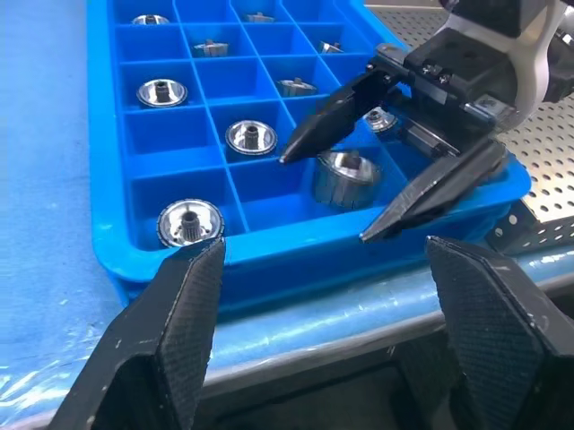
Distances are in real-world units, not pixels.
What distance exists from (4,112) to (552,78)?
349 millimetres

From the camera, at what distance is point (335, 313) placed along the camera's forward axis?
198mm

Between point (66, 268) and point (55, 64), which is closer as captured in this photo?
point (66, 268)

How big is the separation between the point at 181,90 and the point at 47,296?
15.8 centimetres

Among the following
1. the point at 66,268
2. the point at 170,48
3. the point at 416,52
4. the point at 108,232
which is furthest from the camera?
the point at 170,48

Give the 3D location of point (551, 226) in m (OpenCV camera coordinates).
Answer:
(0.172, 0.006, 0.227)

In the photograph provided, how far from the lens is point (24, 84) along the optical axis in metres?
0.278

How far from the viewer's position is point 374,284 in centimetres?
21.2

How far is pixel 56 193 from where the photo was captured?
218 millimetres

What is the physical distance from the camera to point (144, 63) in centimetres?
24.9

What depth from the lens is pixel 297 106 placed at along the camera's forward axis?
250 mm

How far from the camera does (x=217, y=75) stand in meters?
0.273

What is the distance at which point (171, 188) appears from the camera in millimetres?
198

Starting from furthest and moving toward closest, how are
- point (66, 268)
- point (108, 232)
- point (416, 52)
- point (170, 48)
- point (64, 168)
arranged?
point (170, 48), point (64, 168), point (66, 268), point (416, 52), point (108, 232)

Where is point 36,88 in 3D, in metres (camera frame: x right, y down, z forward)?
(-0.199, -0.102, 0.277)

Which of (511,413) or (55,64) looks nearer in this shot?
(511,413)

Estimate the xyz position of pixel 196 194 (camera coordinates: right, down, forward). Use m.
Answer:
(-0.053, -0.013, 0.207)

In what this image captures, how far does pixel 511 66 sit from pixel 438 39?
1.39 inches

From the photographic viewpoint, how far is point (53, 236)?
0.200 m

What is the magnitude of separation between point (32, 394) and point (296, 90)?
0.815 ft

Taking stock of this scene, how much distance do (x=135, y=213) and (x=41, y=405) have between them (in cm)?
9.7

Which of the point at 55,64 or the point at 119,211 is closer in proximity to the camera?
the point at 119,211

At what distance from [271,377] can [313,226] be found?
89 millimetres
